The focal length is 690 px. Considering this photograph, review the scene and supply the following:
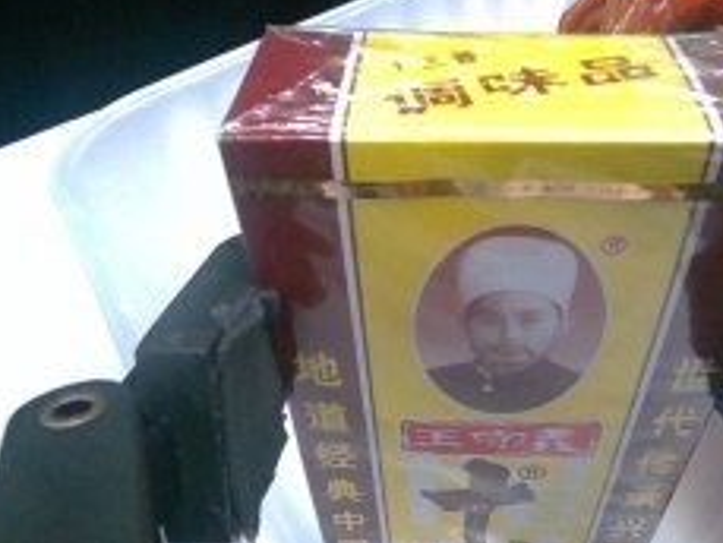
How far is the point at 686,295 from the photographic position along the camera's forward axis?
6.4 centimetres

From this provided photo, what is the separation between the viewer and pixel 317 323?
0.072 meters

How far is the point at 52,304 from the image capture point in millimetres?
258

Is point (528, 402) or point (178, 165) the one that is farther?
point (178, 165)

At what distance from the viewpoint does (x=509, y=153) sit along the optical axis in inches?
2.14

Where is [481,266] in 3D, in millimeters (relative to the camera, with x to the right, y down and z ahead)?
(11, 0, 63)

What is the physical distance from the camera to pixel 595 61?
61mm

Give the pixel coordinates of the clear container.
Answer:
(146, 175)

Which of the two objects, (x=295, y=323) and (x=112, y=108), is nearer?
(x=295, y=323)

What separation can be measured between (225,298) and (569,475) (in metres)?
0.050

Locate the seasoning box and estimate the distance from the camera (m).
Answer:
[509,317], 0.068 m

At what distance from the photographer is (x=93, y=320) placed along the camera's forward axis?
0.248 metres

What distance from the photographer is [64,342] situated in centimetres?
24.3

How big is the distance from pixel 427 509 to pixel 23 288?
0.217 metres

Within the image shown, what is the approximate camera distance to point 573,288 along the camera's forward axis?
0.211ft

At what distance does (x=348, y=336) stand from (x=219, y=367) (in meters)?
0.014

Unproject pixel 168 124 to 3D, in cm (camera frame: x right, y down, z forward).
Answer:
(-4.4, -3.4, 16.2)

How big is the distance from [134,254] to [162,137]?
2.9 centimetres

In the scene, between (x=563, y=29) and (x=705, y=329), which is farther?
(x=563, y=29)
